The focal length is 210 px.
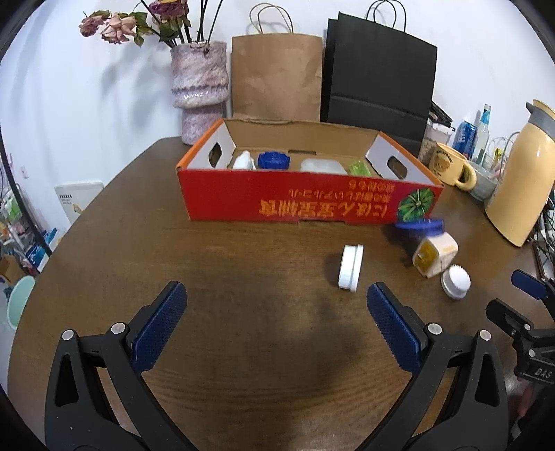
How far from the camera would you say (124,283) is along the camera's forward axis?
168mm

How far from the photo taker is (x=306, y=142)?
406 mm

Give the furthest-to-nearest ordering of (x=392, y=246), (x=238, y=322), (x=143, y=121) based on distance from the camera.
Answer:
1. (x=143, y=121)
2. (x=392, y=246)
3. (x=238, y=322)

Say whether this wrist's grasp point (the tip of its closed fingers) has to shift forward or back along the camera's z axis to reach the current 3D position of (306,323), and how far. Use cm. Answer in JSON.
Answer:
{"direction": "forward", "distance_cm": 2.5}

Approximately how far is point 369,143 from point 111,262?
0.486m

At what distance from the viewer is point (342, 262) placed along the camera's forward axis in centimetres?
16.7

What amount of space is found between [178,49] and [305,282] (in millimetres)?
461

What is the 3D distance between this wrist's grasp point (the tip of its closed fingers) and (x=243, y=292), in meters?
0.061

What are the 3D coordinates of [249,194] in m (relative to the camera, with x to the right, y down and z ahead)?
(-0.028, -0.026, 0.219)

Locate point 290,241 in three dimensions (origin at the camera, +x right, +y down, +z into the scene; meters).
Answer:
(0.016, 0.023, 0.228)

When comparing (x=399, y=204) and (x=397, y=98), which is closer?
(x=399, y=204)

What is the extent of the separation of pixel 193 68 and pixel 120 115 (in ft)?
1.142

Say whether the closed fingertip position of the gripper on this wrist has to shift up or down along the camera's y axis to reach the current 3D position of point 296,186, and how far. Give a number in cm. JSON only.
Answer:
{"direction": "up", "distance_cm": 6.8}

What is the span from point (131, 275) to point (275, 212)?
0.562 feet

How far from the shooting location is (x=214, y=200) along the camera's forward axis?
0.736 feet

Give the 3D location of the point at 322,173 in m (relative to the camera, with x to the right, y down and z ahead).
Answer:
(0.045, -0.045, 0.202)

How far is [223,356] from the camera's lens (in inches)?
5.16

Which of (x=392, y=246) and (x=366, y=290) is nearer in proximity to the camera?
(x=366, y=290)

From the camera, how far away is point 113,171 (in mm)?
590

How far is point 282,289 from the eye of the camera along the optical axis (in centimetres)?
18.1

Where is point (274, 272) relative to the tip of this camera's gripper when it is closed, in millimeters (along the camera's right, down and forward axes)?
(-1, 14, 65)

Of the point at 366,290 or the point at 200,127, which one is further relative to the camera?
the point at 200,127

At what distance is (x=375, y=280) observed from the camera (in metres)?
0.189

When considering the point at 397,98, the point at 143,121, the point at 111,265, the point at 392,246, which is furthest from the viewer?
the point at 143,121

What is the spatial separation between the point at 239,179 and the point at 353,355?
0.188m

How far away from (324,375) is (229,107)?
0.553 m

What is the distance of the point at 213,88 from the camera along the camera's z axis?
14.37 inches
